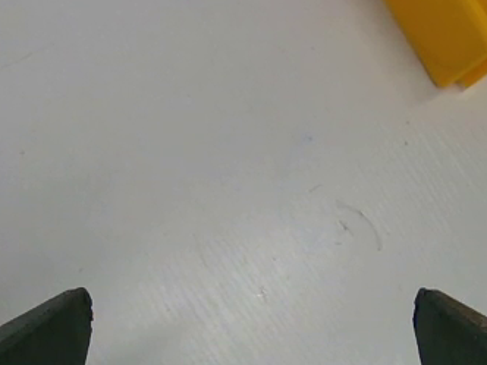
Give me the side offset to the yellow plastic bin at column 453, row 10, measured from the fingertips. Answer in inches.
5.5 in to the right.
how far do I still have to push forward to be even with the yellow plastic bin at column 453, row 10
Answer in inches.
About 11.7 in.
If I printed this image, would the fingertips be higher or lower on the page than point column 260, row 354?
Higher.
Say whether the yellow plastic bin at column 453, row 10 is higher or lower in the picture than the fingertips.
Higher.
